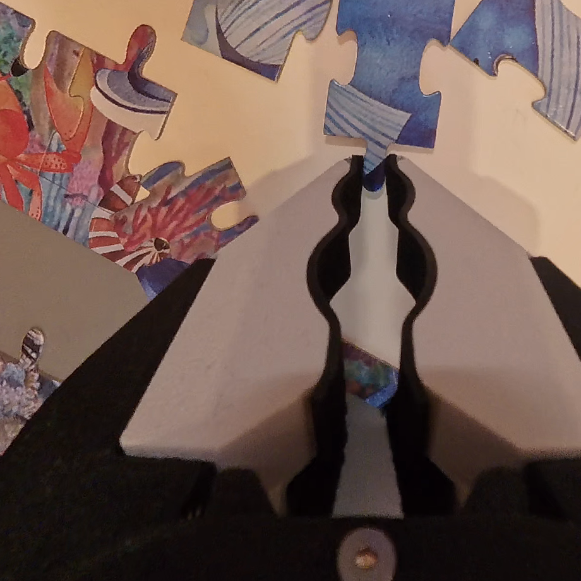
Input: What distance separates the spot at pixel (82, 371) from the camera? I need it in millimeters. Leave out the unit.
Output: 81
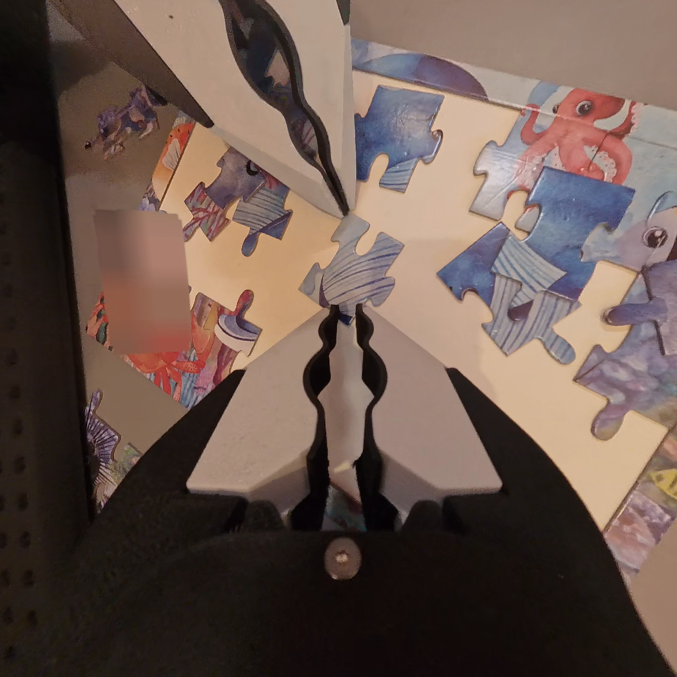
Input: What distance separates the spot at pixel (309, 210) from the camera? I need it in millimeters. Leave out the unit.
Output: 166
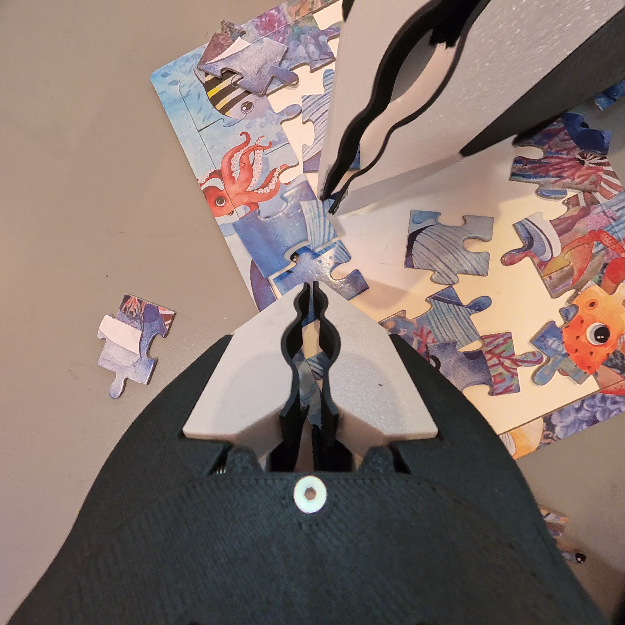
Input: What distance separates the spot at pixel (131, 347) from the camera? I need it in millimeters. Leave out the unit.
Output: 159
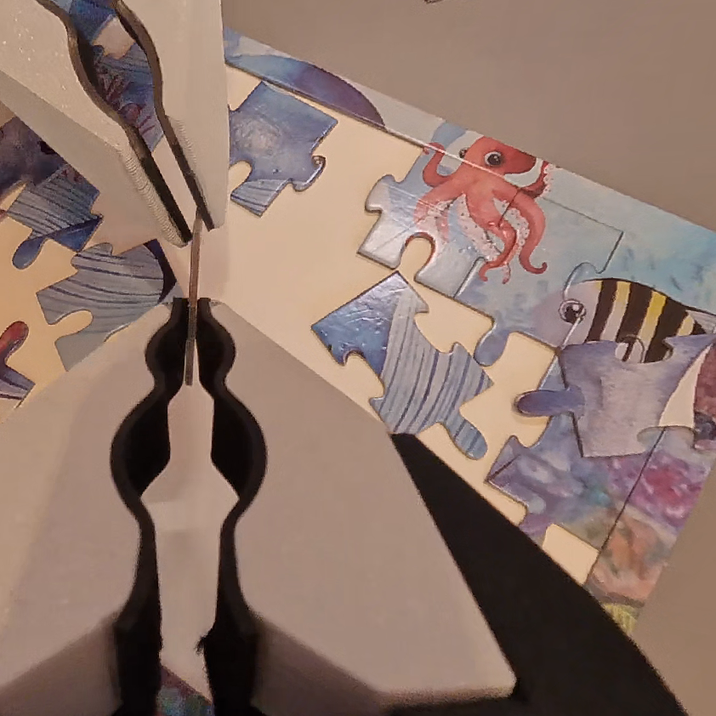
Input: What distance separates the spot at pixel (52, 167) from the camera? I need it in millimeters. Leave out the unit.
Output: 235
